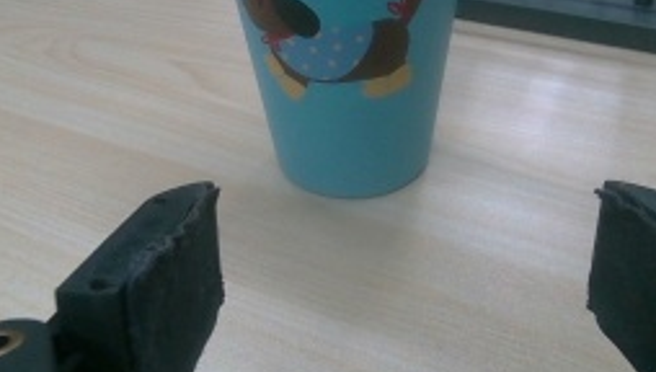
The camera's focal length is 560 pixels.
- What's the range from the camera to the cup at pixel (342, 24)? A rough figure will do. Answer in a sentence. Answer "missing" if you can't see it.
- The cup at pixel (342, 24) has a depth from the camera of 15 centimeters.
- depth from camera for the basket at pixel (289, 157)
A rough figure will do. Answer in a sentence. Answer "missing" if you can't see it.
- missing
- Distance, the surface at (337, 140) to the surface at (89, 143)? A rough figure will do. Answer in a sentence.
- The estimated distance from the surface at (89, 143) to the surface at (337, 140) is 12 centimeters.
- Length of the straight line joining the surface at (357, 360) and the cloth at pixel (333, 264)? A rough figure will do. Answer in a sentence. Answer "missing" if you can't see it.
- missing
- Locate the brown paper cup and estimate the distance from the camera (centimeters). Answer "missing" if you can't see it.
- missing
